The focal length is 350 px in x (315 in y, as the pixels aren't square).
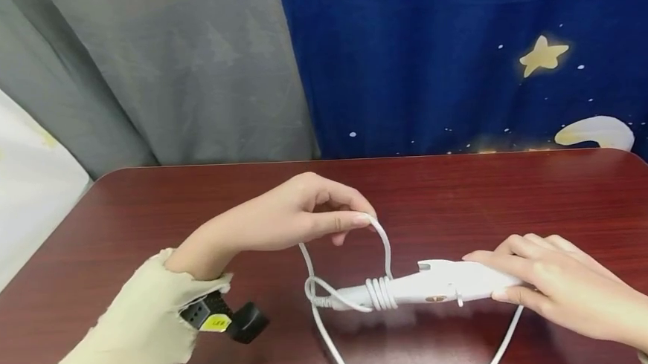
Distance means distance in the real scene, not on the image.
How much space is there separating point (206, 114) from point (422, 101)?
0.367 meters

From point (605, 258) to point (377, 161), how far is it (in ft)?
1.267

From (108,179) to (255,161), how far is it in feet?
0.826

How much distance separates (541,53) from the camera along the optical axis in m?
0.484

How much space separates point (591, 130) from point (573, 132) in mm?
35

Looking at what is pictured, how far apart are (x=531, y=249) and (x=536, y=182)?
32.2 centimetres

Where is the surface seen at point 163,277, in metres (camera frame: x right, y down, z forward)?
(-0.108, 0.072, 0.262)

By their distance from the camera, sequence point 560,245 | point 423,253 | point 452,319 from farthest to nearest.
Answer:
1. point 423,253
2. point 452,319
3. point 560,245

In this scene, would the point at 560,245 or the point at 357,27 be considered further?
the point at 357,27

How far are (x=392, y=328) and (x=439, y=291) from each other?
0.108 meters

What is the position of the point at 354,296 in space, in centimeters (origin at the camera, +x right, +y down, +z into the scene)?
(3.1, 12.6, 35.5)

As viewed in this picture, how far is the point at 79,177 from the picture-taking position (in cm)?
69.5

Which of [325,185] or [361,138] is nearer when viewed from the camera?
[325,185]

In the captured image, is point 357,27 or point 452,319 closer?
point 452,319

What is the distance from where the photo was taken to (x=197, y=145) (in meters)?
0.675

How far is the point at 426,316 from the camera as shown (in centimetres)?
41.7

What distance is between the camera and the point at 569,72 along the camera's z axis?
0.507m

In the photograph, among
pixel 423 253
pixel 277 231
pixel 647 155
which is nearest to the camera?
pixel 277 231

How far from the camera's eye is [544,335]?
0.376 meters

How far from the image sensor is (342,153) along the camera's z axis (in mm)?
652

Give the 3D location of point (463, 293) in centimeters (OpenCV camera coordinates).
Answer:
(13.3, 11.8, 32.7)

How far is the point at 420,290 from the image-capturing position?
1.117 ft

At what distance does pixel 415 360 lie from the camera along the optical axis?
381mm
